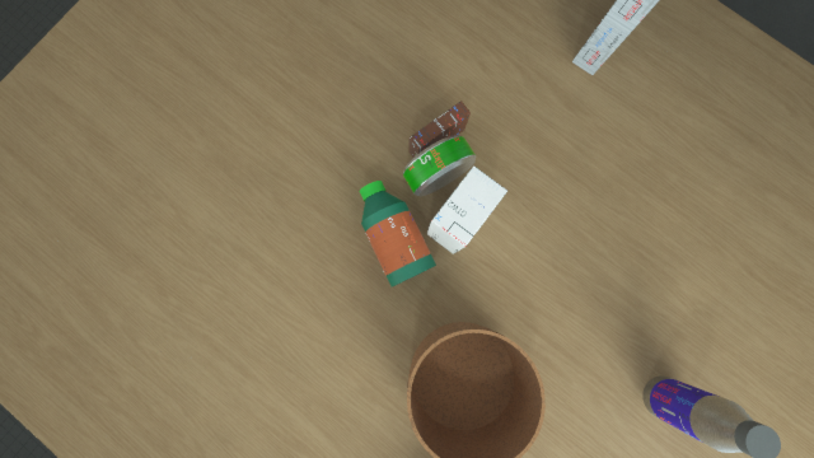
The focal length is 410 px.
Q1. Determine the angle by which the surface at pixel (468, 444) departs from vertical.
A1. 2°

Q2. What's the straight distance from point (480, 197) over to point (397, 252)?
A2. 11 centimeters

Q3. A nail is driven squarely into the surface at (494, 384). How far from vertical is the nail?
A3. 0°

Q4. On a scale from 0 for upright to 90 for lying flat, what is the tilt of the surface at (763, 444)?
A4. 90°

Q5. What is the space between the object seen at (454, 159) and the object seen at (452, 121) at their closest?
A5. 1 centimeter

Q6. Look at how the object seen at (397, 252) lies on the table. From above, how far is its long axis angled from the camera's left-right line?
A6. 64°

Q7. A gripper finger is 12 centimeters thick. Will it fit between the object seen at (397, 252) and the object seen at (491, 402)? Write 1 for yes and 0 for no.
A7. 0

